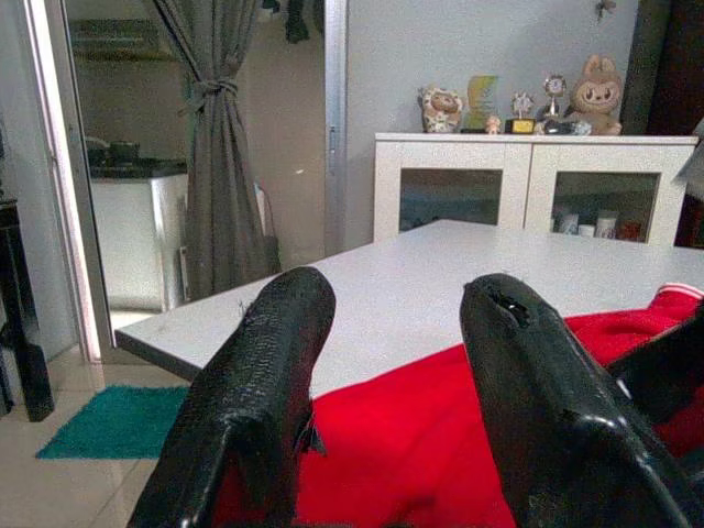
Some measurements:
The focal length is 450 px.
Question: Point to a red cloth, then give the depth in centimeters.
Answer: (407,440), 21.7 cm

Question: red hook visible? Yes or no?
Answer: No

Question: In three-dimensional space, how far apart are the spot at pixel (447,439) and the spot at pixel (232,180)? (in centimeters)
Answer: 121.5 cm

